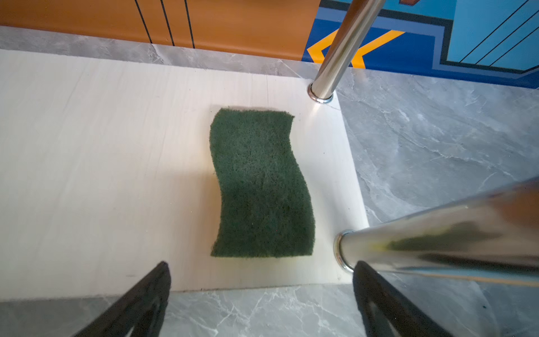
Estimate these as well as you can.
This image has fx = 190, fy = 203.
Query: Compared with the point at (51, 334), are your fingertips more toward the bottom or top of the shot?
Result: top
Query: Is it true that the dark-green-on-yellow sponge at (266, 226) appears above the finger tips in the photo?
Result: yes
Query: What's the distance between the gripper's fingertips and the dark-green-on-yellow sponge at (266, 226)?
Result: roughly 36 mm
